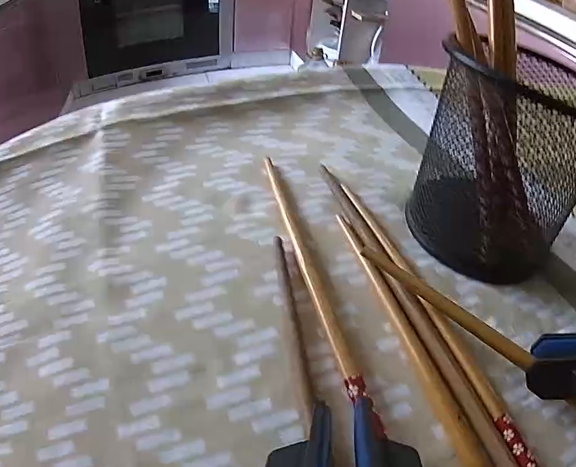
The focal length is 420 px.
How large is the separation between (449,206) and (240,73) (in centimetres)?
226.2

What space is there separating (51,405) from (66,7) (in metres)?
2.254

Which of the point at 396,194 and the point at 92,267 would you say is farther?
the point at 396,194

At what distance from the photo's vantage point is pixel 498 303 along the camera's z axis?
17.0 centimetres

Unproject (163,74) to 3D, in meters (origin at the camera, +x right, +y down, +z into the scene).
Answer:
(-0.706, -0.906, 2.160)

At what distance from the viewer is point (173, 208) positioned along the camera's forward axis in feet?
0.681

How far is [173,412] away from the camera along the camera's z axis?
129 millimetres

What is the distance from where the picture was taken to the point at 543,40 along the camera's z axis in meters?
0.659

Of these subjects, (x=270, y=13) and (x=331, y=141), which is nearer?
(x=331, y=141)

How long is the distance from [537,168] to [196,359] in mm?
148

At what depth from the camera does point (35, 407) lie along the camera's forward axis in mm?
125

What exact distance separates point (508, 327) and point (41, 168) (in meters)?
0.272

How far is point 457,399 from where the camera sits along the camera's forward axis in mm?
132

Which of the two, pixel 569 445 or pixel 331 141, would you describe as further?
pixel 331 141

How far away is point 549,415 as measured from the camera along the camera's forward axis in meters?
0.127

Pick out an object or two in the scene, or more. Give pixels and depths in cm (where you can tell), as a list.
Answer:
- dark brown chopstick (293, 301): 16.7 cm
- patterned tablecloth (100, 287): 16.8 cm
- black mesh holder (513, 186)
- oven (154, 17): 192.5 cm

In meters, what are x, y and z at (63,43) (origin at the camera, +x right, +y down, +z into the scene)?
(-1.185, -1.036, 1.795)

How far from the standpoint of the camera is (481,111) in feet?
0.470
